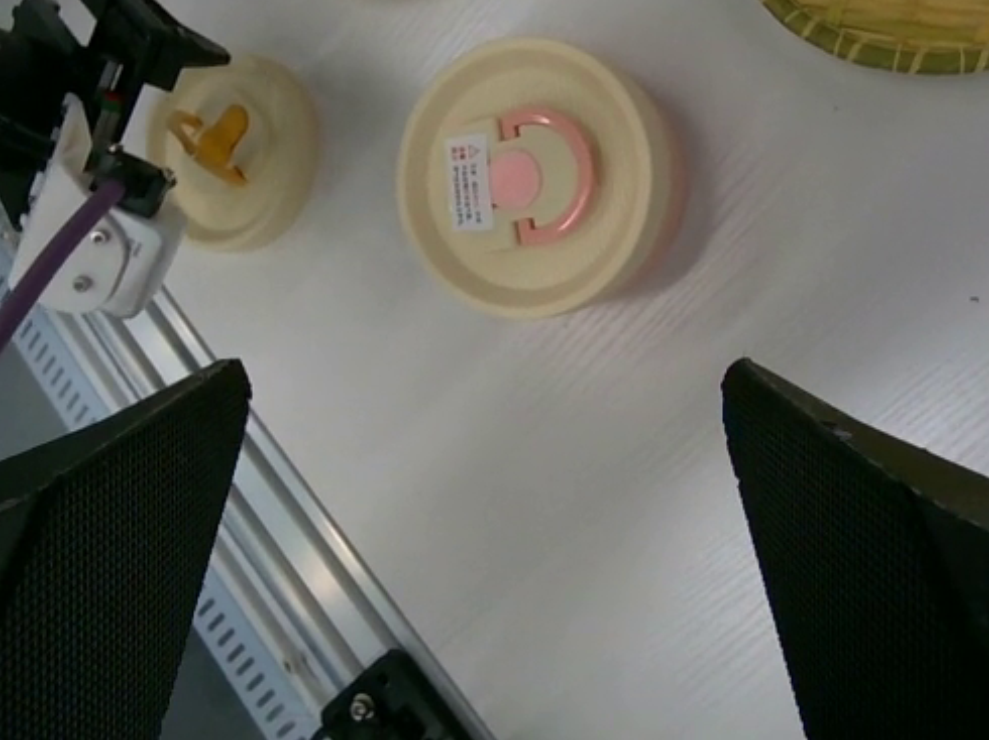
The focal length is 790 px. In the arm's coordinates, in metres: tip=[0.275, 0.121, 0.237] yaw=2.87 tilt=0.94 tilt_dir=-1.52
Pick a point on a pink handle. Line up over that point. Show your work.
Pink handle: pixel (533, 115)
Where the gripper would land: (688, 313)
Offset right in the picture: about -0.050 m
Offset up in the picture: about 0.080 m
Picture right, in the arm's axes = (cos(yaw), sin(yaw)) = (cos(2.87), sin(2.87)) = (-0.963, 0.268)
Picture up, in the arm's axes = (-sin(yaw), cos(yaw)) = (-0.268, -0.963)
Move = offset right * picture right + offset up * picture up = -0.050 * (-0.963, 0.268) + 0.080 * (-0.268, -0.963) = (0.027, -0.090) m
Target = tip + move = (0.275, 0.121) + (0.027, -0.090) = (0.302, 0.031) m
Length of the move = sqrt(0.027^2 + (-0.090)^2) = 0.094 m
Already lined up (within 0.02 m)? 0.094 >= 0.02, so no
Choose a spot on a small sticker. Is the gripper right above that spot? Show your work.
Small sticker: pixel (467, 152)
Where the gripper would land: (688, 313)
Offset right in the picture: about -0.080 m
Offset up in the picture: about 0.068 m
Picture right, in the arm's axes = (cos(yaw), sin(yaw)) = (cos(2.87), sin(2.87)) = (-0.963, 0.268)
Picture up, in the arm's axes = (-sin(yaw), cos(yaw)) = (-0.268, -0.963)
Move = offset right * picture right + offset up * picture up = -0.080 * (-0.963, 0.268) + 0.068 * (-0.268, -0.963) = (0.059, -0.087) m
Target = tip + move = (0.275, 0.121) + (0.059, -0.087) = (0.334, 0.034) m
Length of the move = sqrt(0.059^2 + (-0.087)^2) = 0.105 m
Lined up (within 0.02 m)? 0.105 >= 0.02, so no
